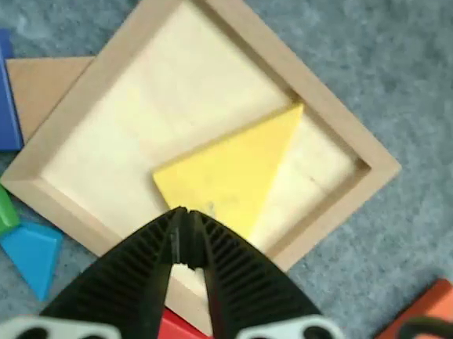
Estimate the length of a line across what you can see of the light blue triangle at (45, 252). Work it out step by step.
Real span ≈ 2.4 cm
Edge pixels: (19, 271), (62, 240)
Span in the image = √((62 - 19)² + (271 - 240)²) = 53 px
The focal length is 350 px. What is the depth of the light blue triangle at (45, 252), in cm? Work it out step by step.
Distance from the camera = focal length × real span / span in the image = 350 × 2.4 / 53 = 15.8 cm
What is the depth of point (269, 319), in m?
0.08
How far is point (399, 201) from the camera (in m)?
0.17
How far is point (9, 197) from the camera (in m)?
0.16
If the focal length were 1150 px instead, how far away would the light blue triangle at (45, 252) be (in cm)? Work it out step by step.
Distance from the camera = focal length × real span / span in the image = 1150 × 2.4 / 53 = 52.1 cm
